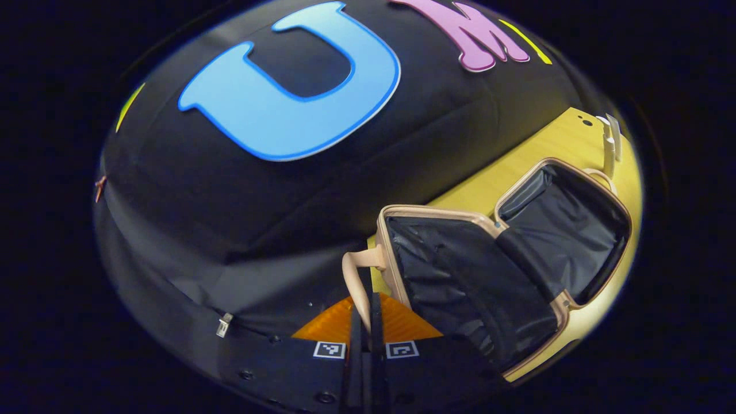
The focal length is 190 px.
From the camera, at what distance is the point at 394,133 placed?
0.946 ft

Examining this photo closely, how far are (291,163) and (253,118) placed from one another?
104mm

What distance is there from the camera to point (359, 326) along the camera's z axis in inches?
3.50

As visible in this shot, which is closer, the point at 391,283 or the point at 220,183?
the point at 391,283

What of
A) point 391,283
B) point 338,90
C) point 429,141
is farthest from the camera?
point 429,141

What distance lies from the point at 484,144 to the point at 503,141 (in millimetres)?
81

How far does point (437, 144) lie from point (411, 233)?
22.4 cm

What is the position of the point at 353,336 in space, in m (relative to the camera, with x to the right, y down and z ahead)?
(-0.010, 0.076, 0.078)

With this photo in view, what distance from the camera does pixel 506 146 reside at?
0.380 metres

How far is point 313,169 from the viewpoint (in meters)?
0.289

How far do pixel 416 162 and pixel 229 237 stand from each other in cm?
43.6

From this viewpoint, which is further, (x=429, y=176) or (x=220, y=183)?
(x=429, y=176)

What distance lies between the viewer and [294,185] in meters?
0.298

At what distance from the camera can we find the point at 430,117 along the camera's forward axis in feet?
0.912

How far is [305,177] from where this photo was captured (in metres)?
0.294

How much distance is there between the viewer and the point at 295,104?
0.195 metres

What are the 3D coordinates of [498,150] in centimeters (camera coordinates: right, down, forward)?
(33.3, -18.1, 38.4)
